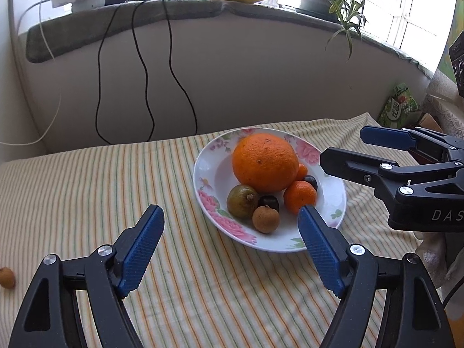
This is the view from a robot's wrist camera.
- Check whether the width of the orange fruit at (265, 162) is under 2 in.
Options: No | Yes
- No
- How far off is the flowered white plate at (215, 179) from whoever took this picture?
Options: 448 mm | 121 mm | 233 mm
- 233 mm
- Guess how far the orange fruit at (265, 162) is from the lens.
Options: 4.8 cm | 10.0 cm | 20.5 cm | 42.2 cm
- 20.5 cm
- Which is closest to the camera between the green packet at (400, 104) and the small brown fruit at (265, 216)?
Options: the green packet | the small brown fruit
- the small brown fruit
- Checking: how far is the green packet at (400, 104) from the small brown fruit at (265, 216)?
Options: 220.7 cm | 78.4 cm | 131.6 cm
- 78.4 cm
